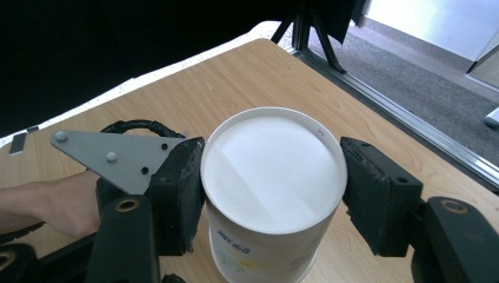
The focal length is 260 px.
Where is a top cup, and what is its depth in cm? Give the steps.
Location: (273, 195)
Opposite edges: (206, 194), (343, 194)
Size in pixels = 343 - 206 = 137 px
Physical size: about 4.3 cm
Distance from the camera = focal length * physical size / size in pixels = 260 * 4.3 / 137 = 8.2 cm
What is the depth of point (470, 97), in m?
1.281
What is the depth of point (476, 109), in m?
1.233
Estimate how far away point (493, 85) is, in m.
1.269
